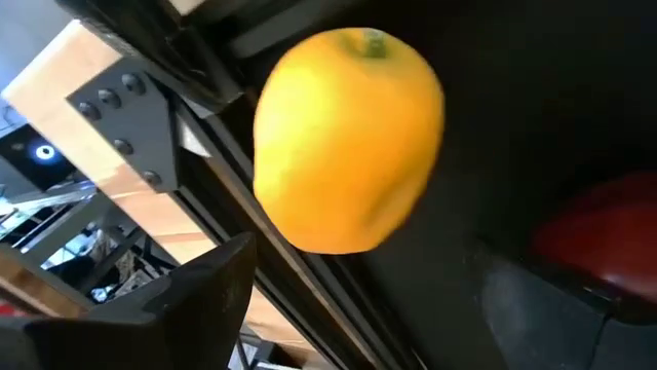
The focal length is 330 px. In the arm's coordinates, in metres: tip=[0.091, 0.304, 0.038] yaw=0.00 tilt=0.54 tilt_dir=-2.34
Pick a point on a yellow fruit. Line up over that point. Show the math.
Yellow fruit: at (347, 130)
Going straight down, the gripper lands at: (393, 173)
Error right in the picture ≈ -0.003 m
Error up in the picture ≈ 0.049 m
Picture right, in the arm's axes = (cos(yaw), sin(yaw)) = (cos(0.00), sin(0.00)) = (1.000, 0.000)
Picture up, in the arm's axes = (-sin(yaw), cos(yaw)) = (0.000, 1.000)
Move = error right * picture right + error up * picture up = -0.003 * (1.000, 0.000) + 0.049 * (0.000, 1.000) = (-0.003, 0.049) m
Target = tip + move = (0.091, 0.304) + (-0.003, 0.049) = (0.088, 0.353) m
Distance to move = sqrt((-0.003)^2 + 0.049^2) = 0.049 m
Lined up before the move (within 0.02 m)? 0.049 >= 0.02, so no
